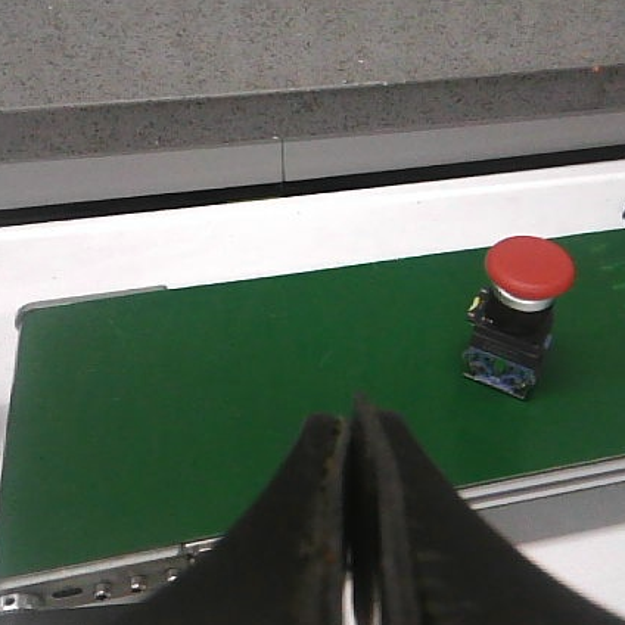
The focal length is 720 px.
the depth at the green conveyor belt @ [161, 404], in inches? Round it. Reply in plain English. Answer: The z-distance from the camera to the green conveyor belt @ [161, 404] is 14 inches.
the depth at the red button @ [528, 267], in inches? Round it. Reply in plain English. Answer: The z-distance from the camera to the red button @ [528, 267] is 13 inches.
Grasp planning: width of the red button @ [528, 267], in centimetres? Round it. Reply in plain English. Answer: The red button @ [528, 267] measures 4 centimetres across.
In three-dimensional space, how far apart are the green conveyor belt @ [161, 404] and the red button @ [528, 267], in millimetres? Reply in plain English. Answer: The 3D distance between the green conveyor belt @ [161, 404] and the red button @ [528, 267] comes to 183 millimetres.
